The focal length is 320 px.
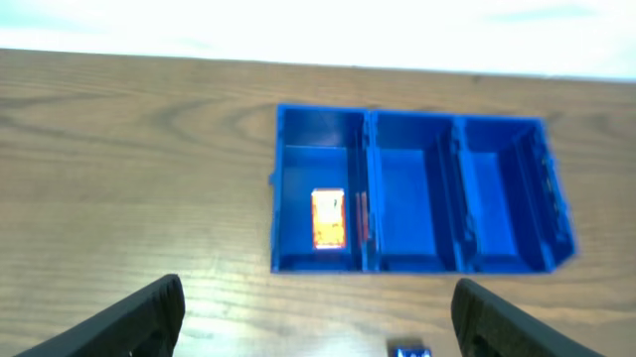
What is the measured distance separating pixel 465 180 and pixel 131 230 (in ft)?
1.185

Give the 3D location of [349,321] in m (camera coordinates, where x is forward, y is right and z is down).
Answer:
(0.344, 0.041, 0.153)

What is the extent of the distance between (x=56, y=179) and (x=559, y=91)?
0.702m

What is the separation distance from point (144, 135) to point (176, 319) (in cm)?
35.4

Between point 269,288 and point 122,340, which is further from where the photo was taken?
point 269,288

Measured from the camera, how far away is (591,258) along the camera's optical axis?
40.1cm

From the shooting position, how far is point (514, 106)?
47.4cm

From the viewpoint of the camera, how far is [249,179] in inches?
15.34

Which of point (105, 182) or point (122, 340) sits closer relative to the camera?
point (122, 340)

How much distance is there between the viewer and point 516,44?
0.417 m

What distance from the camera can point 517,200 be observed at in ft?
1.275

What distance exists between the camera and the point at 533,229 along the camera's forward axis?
1.187ft

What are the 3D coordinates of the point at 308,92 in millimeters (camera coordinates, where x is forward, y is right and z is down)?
(444, -3, -120)

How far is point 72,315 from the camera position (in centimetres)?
31.8

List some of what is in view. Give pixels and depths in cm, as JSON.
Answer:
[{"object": "tray", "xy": [507, 202], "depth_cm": 40.5}]

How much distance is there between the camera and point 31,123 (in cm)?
38.5

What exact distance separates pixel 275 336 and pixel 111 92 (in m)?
0.361
